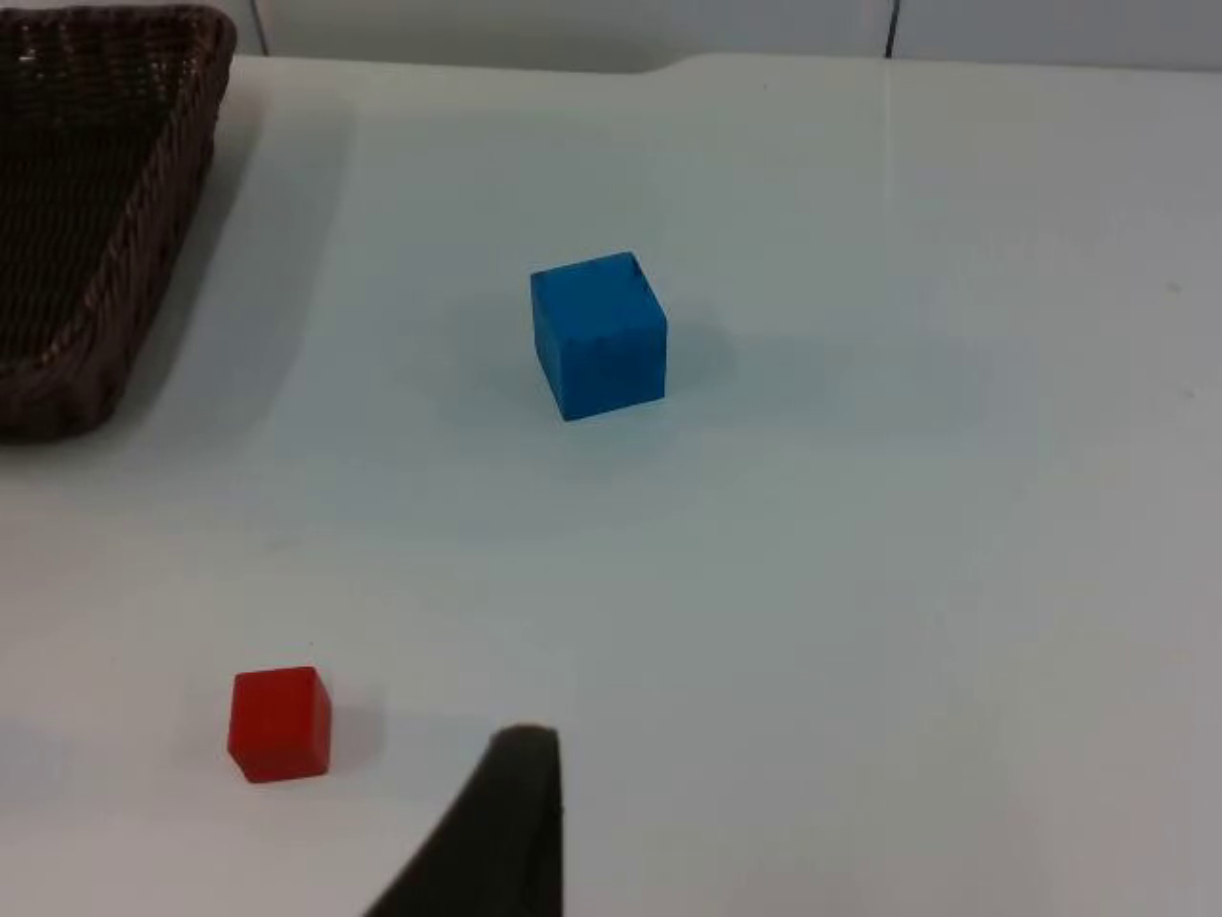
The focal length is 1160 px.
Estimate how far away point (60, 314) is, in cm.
57.5
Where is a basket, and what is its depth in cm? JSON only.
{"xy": [111, 90], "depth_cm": 66.0}
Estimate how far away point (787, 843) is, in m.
0.400
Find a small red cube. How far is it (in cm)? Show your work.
Location: (281, 705)
Edge pixels: (278, 669), (278, 778)
Size in pixels = 778 − 669 = 109 px
True size ≈ 3.8 cm
Depth = focal length × true size / size in pixels = 1160 × 3.8 / 109 = 40.4 cm
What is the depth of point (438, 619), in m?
0.463
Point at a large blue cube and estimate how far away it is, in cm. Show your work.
Location: (600, 319)
Edge pixels: (583, 261), (619, 408)
Size in pixels = √((619 − 583)² + (408 − 261)²) = 151 px
True size ≈ 6.8 cm
Depth = focal length × true size / size in pixels = 1160 × 6.8 / 151 = 52.2 cm
